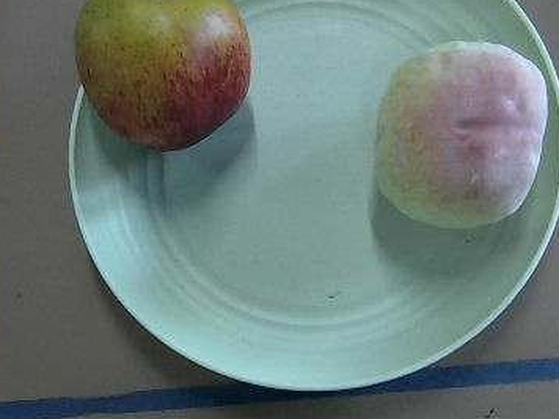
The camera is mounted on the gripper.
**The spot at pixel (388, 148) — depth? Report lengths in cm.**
31 centimeters.

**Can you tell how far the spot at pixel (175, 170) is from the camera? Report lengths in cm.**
36 centimeters.

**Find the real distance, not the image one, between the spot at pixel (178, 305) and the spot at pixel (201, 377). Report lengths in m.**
0.04 meters.

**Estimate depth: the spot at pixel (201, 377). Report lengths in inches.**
14 inches.

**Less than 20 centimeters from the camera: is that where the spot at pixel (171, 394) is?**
No.

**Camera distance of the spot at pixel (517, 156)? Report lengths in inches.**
11 inches.

